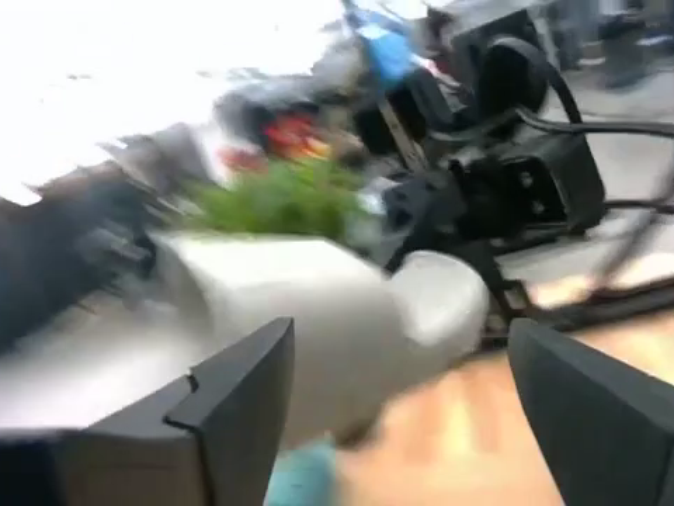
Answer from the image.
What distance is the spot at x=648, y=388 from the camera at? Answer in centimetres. 6.7 centimetres
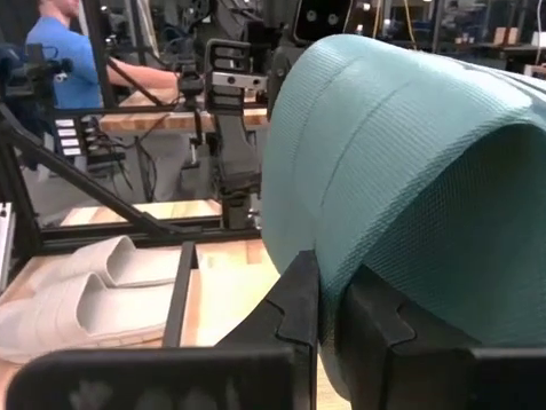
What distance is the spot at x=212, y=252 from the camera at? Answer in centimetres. 67.3 centimetres
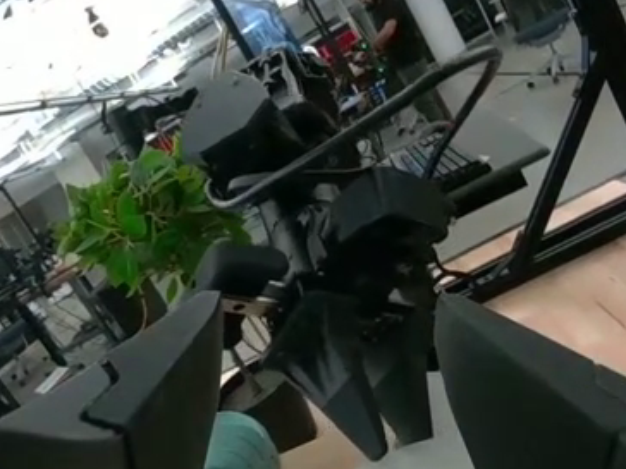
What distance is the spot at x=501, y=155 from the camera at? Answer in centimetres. 125.2 centimetres
